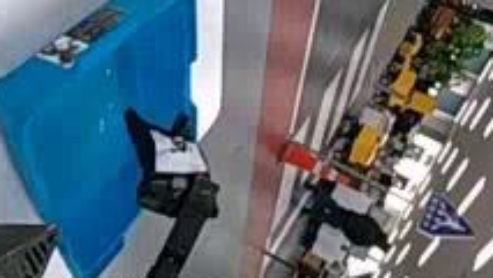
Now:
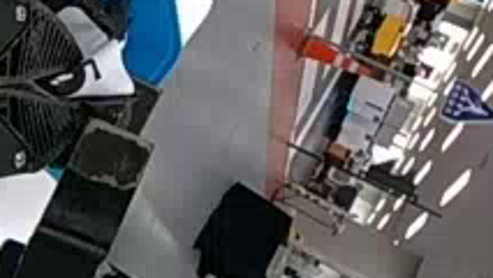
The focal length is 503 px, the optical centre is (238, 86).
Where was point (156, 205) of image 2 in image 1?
out of view
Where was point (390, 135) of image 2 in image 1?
[366, 247]
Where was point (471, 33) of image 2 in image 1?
[445, 146]
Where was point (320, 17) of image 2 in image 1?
[301, 124]
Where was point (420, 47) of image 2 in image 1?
[396, 158]
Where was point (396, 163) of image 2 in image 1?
[373, 277]
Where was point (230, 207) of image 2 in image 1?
out of view
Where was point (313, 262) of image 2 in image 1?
out of view
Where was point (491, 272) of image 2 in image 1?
out of view
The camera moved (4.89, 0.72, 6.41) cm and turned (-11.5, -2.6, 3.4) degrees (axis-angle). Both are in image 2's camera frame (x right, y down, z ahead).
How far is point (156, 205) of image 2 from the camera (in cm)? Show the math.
Match in image 1: out of view, so can't triangulate
Depth: about 362.7 cm
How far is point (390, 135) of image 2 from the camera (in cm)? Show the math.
Match in image 1: (366, 247)
Lens distortion: small
With the camera's turn undone = (366, 247) rotated by (11.5, 2.6, -3.4) degrees = (391, 134)
Disparity in x = 391 - 390 = 1 px, too small to triangulate
Depth: about 923.9 cm
